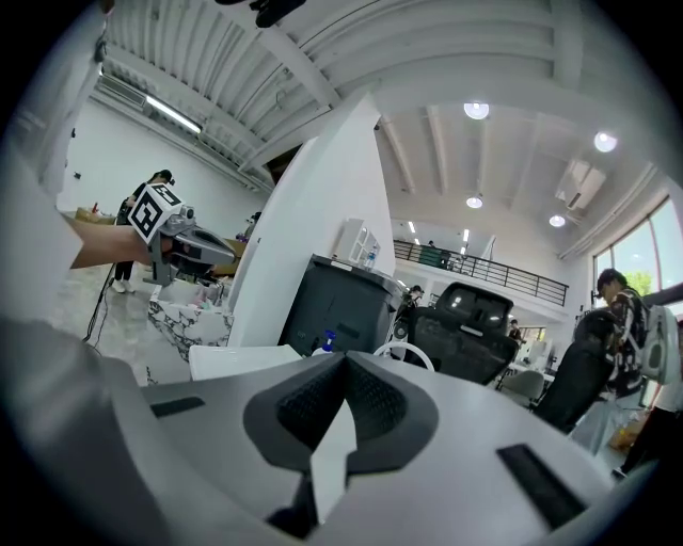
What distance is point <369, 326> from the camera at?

Roughly 2.6 feet.

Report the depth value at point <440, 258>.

Roughly 18.5 feet.

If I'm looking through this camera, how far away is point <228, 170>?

Roughly 9.7 feet.

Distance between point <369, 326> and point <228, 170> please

Roughly 14.9 feet.

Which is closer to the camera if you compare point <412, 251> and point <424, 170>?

Point <424, 170>.

